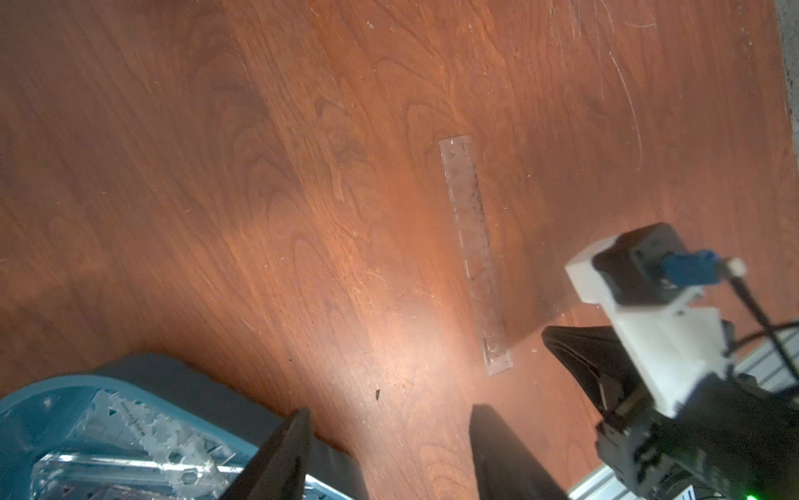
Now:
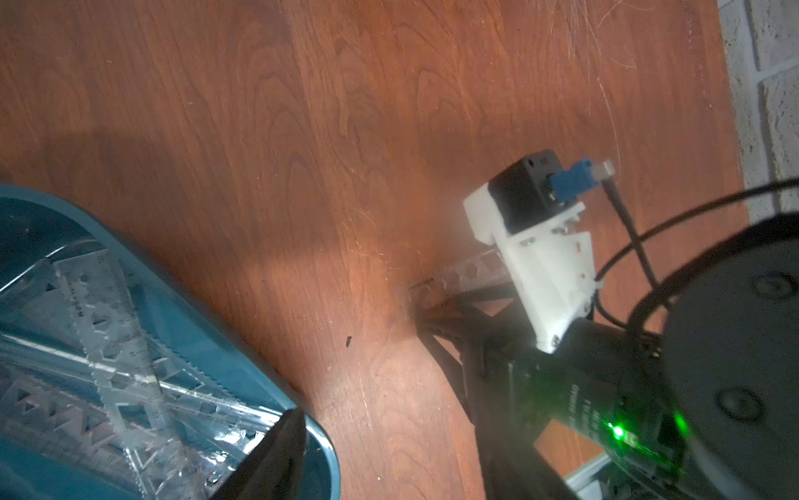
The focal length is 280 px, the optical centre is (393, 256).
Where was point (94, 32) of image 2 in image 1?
[82, 166]
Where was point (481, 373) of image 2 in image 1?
moved
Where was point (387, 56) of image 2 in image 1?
[370, 101]
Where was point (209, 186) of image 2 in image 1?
[223, 285]
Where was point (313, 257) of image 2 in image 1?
[331, 327]
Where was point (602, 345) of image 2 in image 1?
moved
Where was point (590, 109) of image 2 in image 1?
[602, 93]
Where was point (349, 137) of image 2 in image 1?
[345, 200]
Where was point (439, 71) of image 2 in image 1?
[428, 100]
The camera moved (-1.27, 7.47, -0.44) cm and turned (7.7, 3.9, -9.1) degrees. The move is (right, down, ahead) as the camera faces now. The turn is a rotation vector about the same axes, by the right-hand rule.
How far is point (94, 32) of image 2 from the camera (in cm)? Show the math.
In image 1: (82, 166)
Lens distortion: small, but non-square pixels can throw off triangulation
Estimated depth ≈ 18.7 cm
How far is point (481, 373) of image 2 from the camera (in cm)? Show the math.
In image 1: it moved, so can't triangulate
Estimated depth ≈ 16.4 cm
